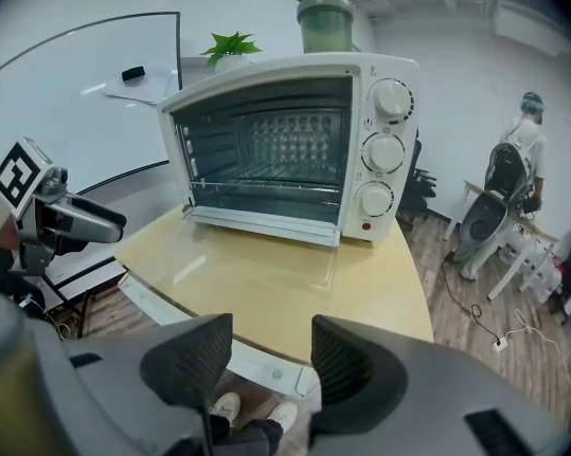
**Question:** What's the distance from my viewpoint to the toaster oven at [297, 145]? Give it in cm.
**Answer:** 43 cm

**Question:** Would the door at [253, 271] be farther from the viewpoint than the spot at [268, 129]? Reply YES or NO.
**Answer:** NO

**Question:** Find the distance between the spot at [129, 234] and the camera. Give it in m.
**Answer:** 0.89 m

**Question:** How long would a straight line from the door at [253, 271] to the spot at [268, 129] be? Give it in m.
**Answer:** 0.40 m

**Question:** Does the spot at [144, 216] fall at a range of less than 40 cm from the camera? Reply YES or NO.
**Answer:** NO

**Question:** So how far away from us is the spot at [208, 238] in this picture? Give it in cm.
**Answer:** 29 cm

